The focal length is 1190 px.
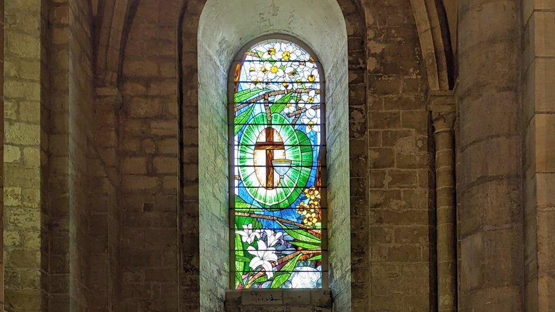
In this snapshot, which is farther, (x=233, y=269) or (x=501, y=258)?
(x=233, y=269)

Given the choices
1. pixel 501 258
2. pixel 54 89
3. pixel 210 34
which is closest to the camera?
pixel 501 258

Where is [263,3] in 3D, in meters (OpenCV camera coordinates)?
(-0.15, -1.66, 12.97)

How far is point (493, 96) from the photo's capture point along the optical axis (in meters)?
7.57

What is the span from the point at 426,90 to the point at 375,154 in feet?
2.71

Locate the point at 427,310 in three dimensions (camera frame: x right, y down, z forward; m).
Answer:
(1.43, 1.47, 11.37)

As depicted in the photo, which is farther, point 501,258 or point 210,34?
point 210,34

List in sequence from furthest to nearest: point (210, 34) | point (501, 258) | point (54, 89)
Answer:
point (210, 34) > point (54, 89) > point (501, 258)

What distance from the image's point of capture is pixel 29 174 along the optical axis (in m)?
9.94

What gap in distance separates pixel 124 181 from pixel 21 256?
2103 mm

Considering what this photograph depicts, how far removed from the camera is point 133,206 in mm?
11648

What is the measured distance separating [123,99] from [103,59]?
1.44ft

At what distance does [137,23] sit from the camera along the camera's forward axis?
12031mm

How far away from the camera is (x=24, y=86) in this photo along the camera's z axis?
10.1 m

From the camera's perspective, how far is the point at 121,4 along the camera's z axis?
38.9 feet

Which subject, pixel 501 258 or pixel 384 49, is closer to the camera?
pixel 501 258

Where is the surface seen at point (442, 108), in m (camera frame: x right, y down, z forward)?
(1.61, -0.47, 11.65)

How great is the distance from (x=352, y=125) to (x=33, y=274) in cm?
371

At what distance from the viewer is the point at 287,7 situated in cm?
1302

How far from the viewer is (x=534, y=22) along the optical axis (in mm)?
7367

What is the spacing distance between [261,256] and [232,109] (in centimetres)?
170

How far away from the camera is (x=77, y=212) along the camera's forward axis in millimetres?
10742

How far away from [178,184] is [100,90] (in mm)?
1198
